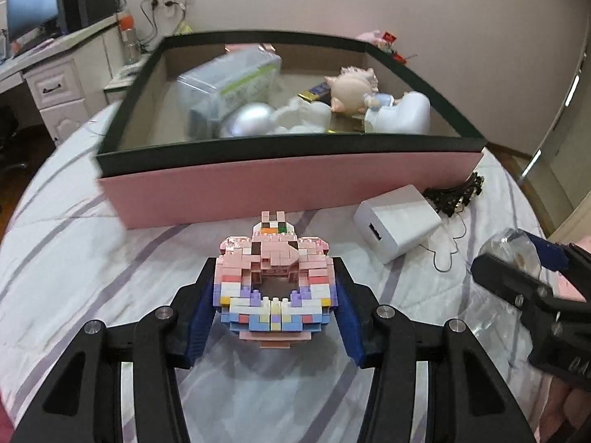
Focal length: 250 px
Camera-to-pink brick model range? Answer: The distance between the lens and the pink brick model is 10.0 centimetres.
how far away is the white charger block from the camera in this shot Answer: From the look of it, the white charger block is 14.1 centimetres from the camera.
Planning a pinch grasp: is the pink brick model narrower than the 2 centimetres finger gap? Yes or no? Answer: no
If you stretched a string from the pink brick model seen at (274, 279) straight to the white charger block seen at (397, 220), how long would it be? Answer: The white charger block seen at (397, 220) lies at a distance from the pink brick model seen at (274, 279) of about 8.8 centimetres.
